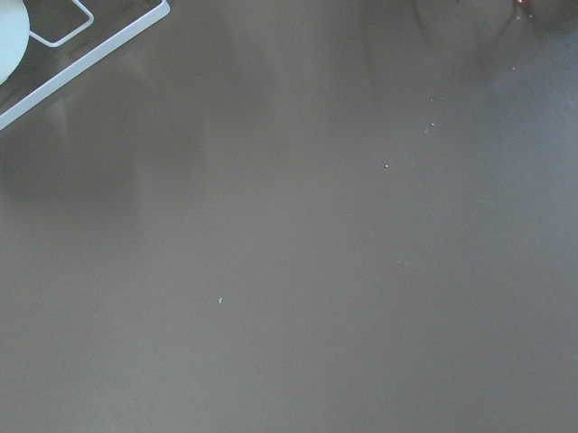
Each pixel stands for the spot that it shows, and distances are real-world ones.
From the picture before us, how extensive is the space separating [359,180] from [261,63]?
0.126 metres

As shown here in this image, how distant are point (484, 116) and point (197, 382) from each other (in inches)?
12.37

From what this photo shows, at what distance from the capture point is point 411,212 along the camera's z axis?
1.098 feet

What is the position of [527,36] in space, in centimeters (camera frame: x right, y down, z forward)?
(19.1, -14.6, 33.4)

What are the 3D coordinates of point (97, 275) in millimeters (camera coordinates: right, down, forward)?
(-160, 47, 350)

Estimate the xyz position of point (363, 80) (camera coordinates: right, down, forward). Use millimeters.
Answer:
(60, -112, 341)

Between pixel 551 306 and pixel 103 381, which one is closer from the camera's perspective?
pixel 551 306

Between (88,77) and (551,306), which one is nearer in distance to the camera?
(551,306)

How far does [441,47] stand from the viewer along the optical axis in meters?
0.338

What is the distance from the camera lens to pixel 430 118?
337mm

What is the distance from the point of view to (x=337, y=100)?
0.342 m

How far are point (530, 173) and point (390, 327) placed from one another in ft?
0.540

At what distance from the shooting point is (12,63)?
267 millimetres

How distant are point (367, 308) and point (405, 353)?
0.149 feet

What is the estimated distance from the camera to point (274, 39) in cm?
34.6

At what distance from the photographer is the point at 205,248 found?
1.130 feet

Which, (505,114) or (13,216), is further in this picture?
(13,216)

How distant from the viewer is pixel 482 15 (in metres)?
0.337

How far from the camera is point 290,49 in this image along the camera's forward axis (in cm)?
34.5

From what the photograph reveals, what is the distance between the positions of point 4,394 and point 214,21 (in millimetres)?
360

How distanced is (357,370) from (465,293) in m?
0.104
